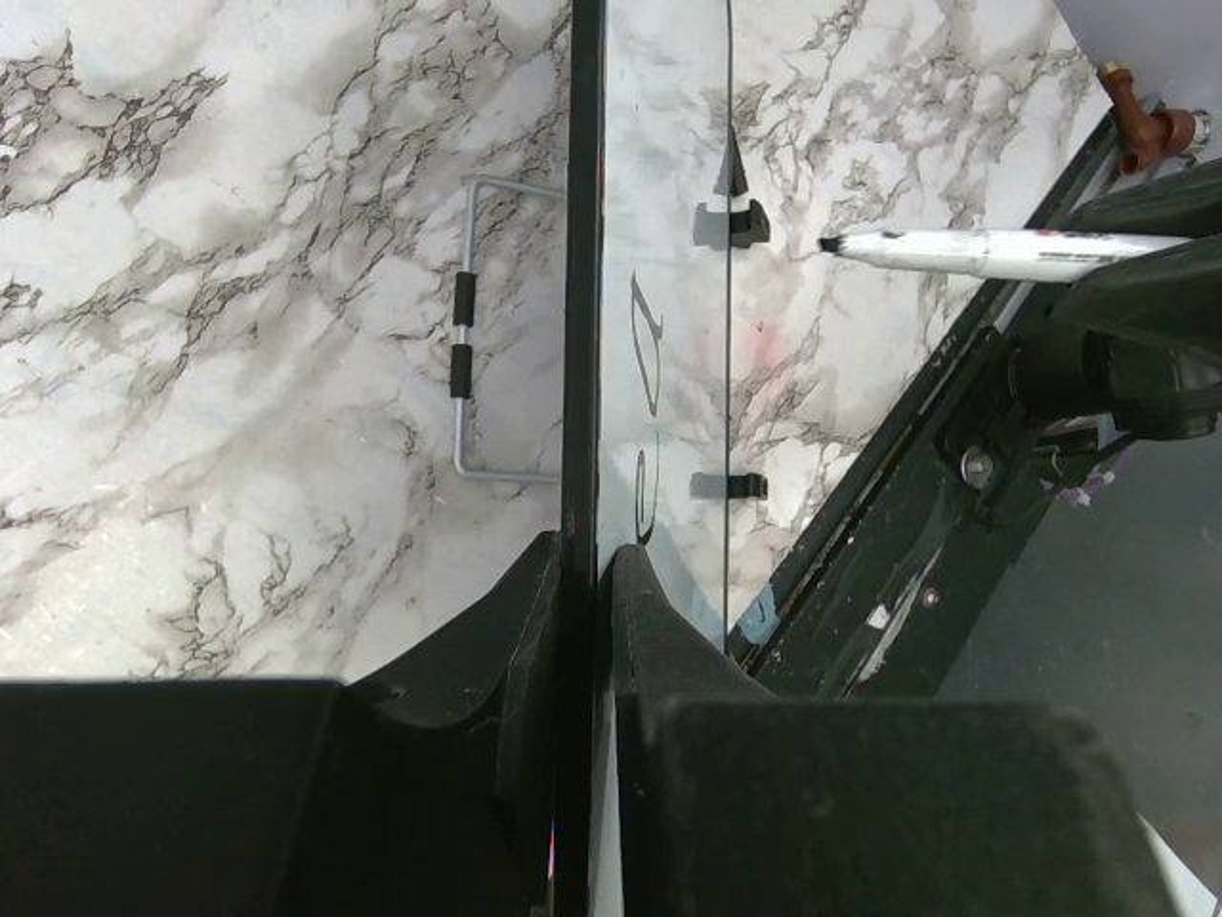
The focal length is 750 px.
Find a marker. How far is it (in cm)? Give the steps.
Pixel: (1041, 256)
Edge pixels: (839, 255), (1137, 255)
Apparent size = 1137 - 839 = 298 px
Actual size ≈ 5.7 cm
Distance = focal length × actual size / apparent size = 750 × 5.7 / 298 = 14.3 cm
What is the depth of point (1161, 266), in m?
0.140
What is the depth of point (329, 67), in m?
0.351
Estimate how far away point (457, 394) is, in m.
0.369
